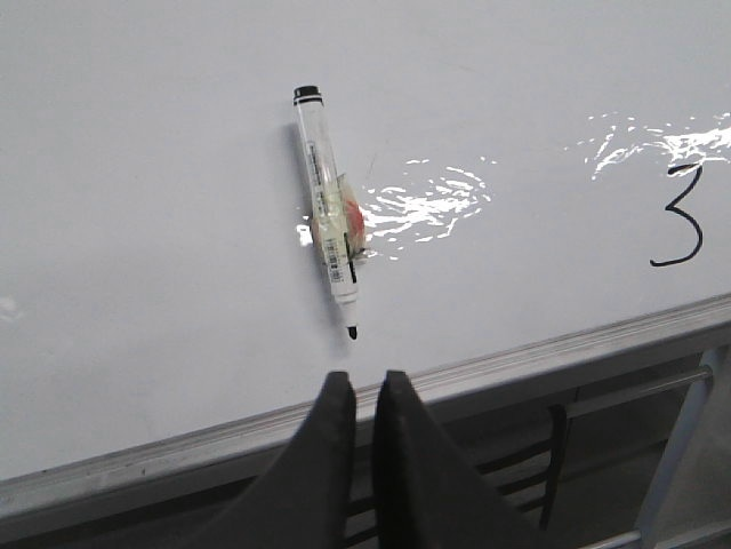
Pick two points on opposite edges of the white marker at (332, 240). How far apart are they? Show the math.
Physical size ≈ 12.5 cm
Edges: (308, 85), (345, 324)
Size in pixels = √((345 − 308)² + (324 − 85)²) = 242 px
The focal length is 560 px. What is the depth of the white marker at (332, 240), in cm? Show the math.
Distance = focal length × physical size / size in pixels = 560 × 12.5 / 242 = 28.9 cm
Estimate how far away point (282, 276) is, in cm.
31.1
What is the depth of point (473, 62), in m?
0.328
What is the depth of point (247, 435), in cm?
30.9
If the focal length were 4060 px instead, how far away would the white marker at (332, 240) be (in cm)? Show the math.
Distance = focal length × physical size / size in pixels = 4060 × 12.5 / 242 = 209.7 cm
